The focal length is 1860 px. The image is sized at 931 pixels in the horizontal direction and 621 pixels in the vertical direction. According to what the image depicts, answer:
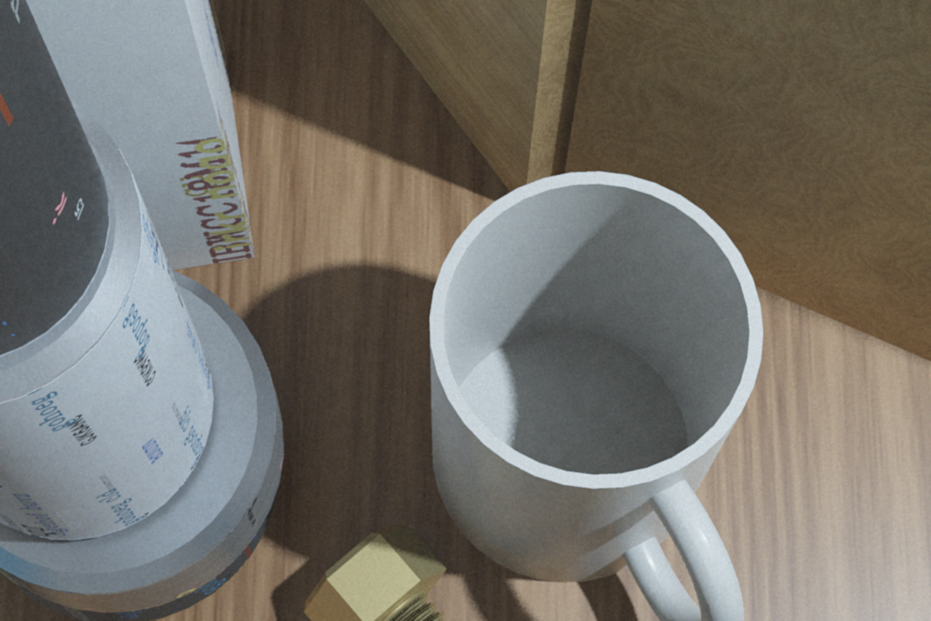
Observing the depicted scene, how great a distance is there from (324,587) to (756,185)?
153 mm

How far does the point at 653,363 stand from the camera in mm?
525

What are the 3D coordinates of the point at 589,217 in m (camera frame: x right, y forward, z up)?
(0.030, 0.448, 0.022)

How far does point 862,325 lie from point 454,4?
0.151m

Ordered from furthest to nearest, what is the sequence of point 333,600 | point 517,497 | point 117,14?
point 333,600 → point 517,497 → point 117,14

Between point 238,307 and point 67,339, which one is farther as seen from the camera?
point 238,307

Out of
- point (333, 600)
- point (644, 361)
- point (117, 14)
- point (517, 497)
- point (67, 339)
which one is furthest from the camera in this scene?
point (644, 361)

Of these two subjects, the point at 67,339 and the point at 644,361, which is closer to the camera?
the point at 67,339

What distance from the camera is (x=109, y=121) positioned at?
440mm

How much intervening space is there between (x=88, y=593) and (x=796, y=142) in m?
0.201

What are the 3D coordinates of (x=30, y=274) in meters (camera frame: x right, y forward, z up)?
(-0.071, 0.304, 0.006)

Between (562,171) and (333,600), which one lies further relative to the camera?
(562,171)

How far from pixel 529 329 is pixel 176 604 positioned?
12.4cm

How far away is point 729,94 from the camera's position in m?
0.442

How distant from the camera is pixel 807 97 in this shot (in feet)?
1.401

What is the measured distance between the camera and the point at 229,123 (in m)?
0.514

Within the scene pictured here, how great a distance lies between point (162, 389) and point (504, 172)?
17.8 centimetres

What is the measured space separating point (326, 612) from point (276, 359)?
0.081 metres

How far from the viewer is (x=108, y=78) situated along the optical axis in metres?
0.420

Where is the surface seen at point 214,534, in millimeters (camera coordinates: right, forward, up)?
(-60, 446, -54)

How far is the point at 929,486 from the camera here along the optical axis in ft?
1.711

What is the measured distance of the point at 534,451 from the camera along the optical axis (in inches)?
20.44

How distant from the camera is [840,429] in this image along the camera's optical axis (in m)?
0.527
